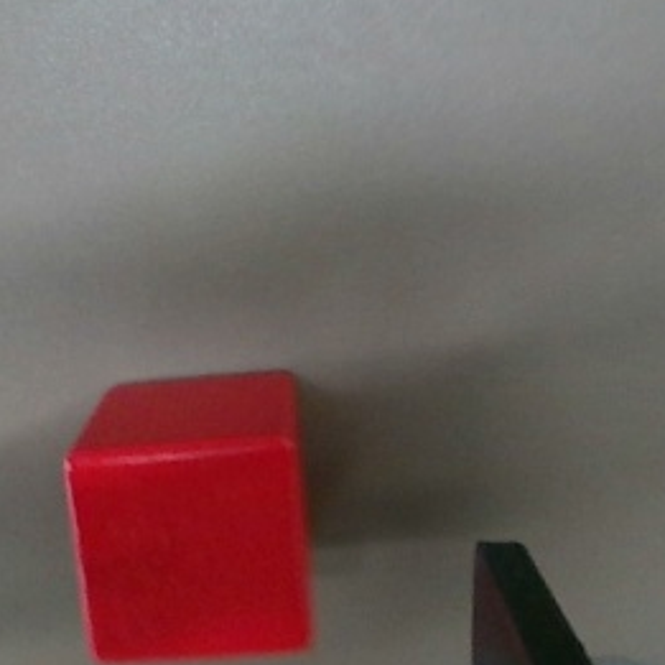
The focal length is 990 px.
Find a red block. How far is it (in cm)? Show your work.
Location: (184, 467)
Edges: (76, 528), (304, 509)
Span in the image = √((304 − 76)² + (528 − 509)²) = 229 px
Real span ≈ 4.8 cm
Distance from the camera = focal length × real span / span in the image = 990 × 4.8 / 229 = 20.8 cm
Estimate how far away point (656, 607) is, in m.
0.256
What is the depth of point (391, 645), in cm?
26.0
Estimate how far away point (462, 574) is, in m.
0.257
